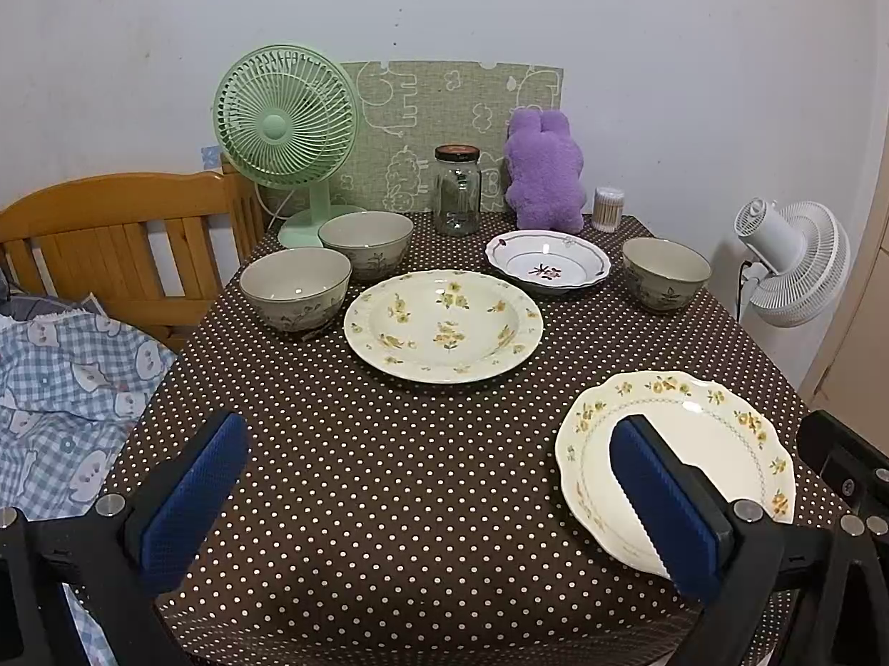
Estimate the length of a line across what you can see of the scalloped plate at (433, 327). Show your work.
Real size ≈ 20.0 cm
Edges: (344, 326), (542, 326)
Size in the image = 542 − 344 = 198 px
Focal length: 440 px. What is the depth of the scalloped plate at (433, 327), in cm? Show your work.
Depth = focal length × real size / size in the image = 440 × 20.0 / 198 = 44.4 cm
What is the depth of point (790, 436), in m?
0.307
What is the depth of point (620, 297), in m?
0.543
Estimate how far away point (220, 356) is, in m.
0.439
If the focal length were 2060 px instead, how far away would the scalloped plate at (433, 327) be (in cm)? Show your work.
Depth = focal length × real size / size in the image = 2060 × 20.0 / 198 = 208.1 cm
